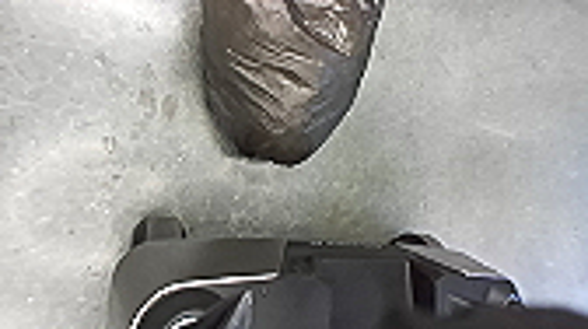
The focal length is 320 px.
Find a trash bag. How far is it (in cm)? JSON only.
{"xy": [285, 82], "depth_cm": 45.2}
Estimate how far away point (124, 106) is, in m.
0.532
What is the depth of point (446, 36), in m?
0.903
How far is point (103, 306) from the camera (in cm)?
54.8
